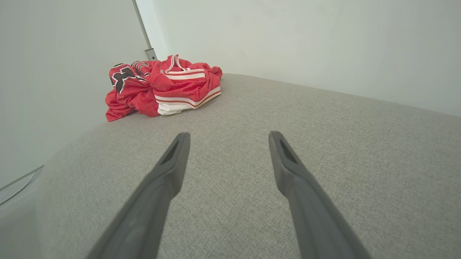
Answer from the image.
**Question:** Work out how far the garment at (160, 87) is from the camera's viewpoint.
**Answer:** 34.4 centimetres

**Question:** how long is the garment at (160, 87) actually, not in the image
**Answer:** 26.1 centimetres

